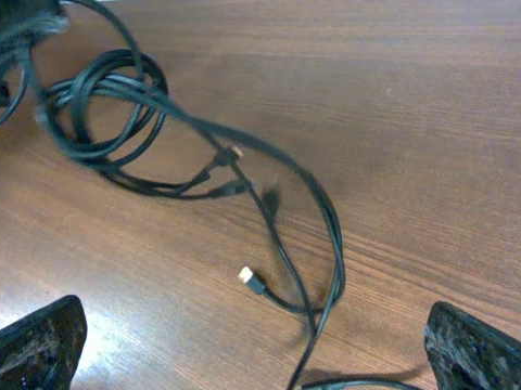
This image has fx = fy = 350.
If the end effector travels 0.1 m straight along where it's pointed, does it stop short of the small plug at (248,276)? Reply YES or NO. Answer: YES
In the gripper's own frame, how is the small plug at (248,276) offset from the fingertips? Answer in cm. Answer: 1.4 cm to the left, 17.7 cm down, 24.8 cm forward
